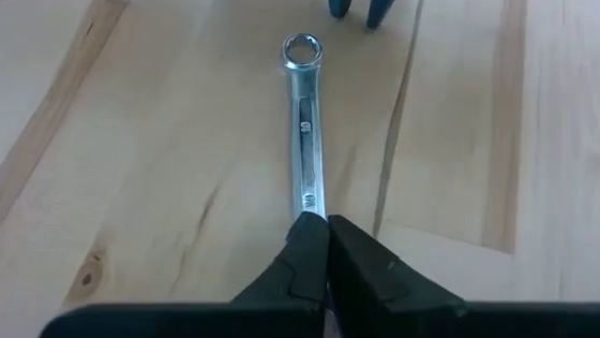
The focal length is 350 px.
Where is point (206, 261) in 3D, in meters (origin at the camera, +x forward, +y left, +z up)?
(0.080, 0.022, -0.021)

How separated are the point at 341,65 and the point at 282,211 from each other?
0.04 m

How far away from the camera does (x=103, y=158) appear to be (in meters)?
0.09

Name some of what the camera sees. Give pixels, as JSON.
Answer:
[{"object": "slim silver wrench", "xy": [304, 149]}]

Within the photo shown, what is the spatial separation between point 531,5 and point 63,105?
5.27 inches

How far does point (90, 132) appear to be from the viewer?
0.09 meters

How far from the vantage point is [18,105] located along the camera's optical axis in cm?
9.0

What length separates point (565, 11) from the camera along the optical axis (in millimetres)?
100

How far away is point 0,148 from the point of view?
87mm

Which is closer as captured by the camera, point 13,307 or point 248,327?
point 248,327

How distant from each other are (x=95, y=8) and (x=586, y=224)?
0.14 meters

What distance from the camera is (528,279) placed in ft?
0.26

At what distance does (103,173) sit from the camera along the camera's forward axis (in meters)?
0.09

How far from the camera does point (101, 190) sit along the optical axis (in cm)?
8.5

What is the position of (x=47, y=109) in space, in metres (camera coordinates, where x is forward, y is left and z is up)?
(0.090, 0.067, 0.016)

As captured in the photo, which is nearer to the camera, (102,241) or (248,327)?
(248,327)

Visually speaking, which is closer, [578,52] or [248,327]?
[248,327]
